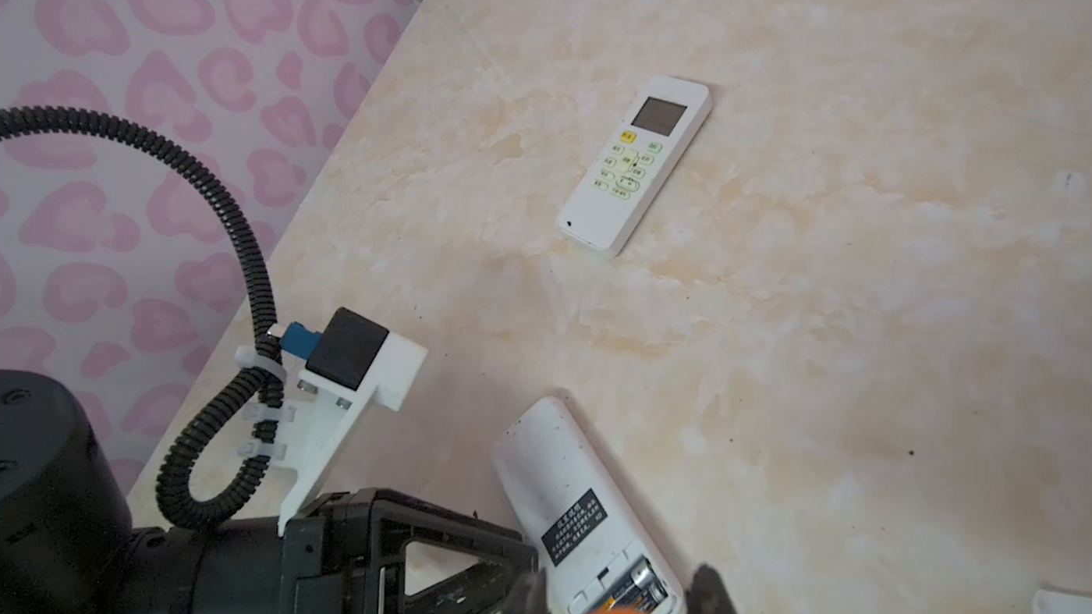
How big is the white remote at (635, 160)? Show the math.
Real span ~ 13.2 cm
Endpoints: (581, 244), (687, 81)
Span in the image = sqrt((687 - 581)**2 + (244 - 81)**2) = 194 px
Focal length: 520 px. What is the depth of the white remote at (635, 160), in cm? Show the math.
Depth = focal length * real span / span in the image = 520 * 13.2 / 194 = 35.4 cm
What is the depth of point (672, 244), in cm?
34.0
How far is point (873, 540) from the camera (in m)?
0.231
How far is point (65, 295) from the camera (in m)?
0.498
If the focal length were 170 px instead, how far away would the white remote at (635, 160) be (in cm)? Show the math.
Depth = focal length * real span / span in the image = 170 * 13.2 / 194 = 11.6 cm
